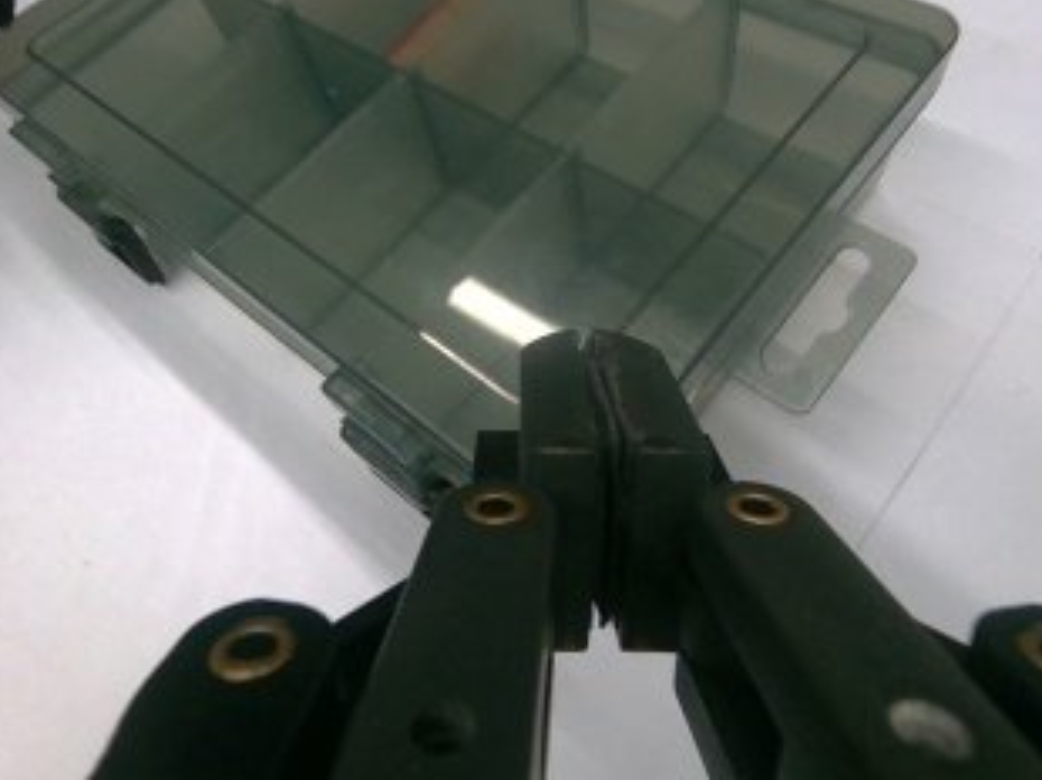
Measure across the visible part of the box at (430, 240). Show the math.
Real size ≈ 18.6 cm
Opposite edges: (99, 240), (892, 240)
Size in the image = 892 - 99 = 793 px
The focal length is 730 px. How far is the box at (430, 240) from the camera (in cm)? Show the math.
Depth = focal length * real size / size in the image = 730 * 18.6 / 793 = 17.1 cm
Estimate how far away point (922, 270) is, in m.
0.174
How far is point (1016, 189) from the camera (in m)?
0.180
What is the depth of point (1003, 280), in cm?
16.9
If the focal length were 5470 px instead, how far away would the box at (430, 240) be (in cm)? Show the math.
Depth = focal length * real size / size in the image = 5470 * 18.6 / 793 = 128.3 cm
